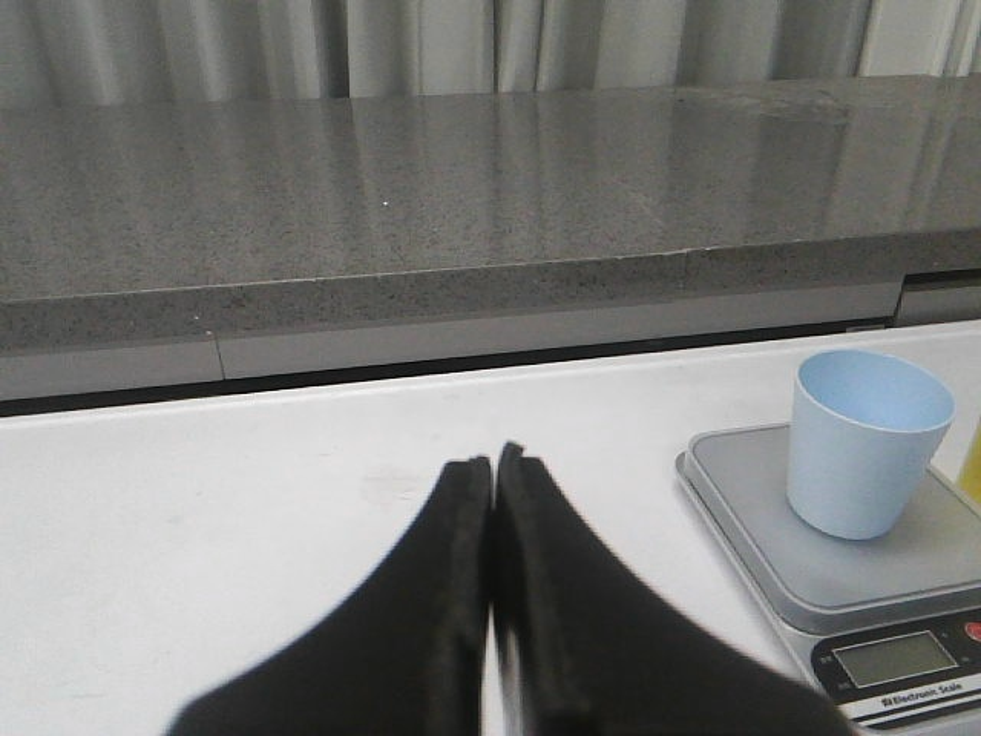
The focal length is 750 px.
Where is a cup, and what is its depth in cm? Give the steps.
Pixel: (886, 413)
Edges: (811, 523), (893, 358)
Apparent size = √((893 − 811)² + (523 − 358)²) = 184 px
Real size ≈ 10.0 cm
Depth = focal length × real size ÷ apparent size = 750 × 10.0 ÷ 184 = 40.8 cm
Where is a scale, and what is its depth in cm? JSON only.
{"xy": [877, 617], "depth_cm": 37.3}
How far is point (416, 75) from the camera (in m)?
1.149
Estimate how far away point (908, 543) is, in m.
0.406
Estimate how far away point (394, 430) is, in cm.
55.6
